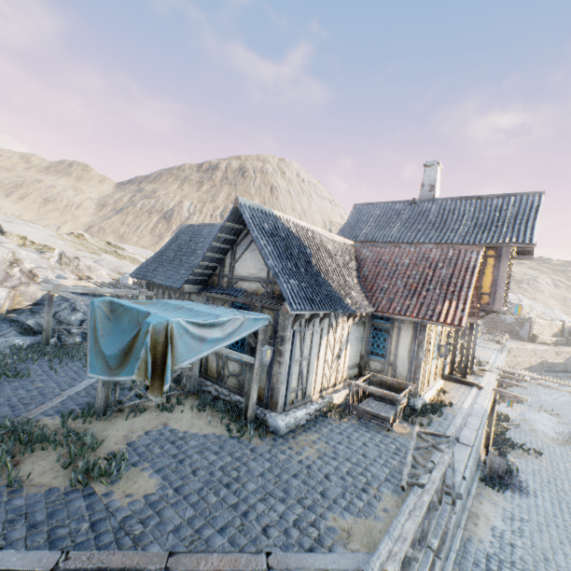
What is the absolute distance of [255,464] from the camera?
662 cm

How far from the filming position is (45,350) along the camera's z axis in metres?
12.2

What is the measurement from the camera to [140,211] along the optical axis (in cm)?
7908

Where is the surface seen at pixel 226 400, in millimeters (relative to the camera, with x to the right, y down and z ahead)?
(-1832, 3579, 9219)

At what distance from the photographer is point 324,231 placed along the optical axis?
12.8 meters

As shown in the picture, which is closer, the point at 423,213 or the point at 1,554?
the point at 1,554

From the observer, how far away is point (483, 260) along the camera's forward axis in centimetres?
1433

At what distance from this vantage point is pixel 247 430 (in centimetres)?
757

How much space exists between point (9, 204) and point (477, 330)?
100 m

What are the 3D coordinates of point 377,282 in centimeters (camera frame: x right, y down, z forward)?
(391, -13, 1265)

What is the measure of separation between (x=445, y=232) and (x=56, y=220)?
87.4 m

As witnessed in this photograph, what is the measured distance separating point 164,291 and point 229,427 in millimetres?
7535

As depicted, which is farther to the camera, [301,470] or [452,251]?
[452,251]

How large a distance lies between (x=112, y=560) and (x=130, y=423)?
3.96 m

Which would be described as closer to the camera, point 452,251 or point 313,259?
point 313,259

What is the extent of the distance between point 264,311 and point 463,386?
11.8 metres

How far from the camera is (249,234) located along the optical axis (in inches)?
387

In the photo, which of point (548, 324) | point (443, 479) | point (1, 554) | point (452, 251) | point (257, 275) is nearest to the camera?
point (1, 554)

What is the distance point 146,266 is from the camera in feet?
46.8

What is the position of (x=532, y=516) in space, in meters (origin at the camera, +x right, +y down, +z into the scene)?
(8.81, 8.25, 10.44)

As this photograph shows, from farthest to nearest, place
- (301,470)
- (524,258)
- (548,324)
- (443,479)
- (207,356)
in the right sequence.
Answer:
(548,324) > (524,258) > (207,356) > (301,470) > (443,479)

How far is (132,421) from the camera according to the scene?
7.82 m

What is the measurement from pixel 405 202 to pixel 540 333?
115 ft
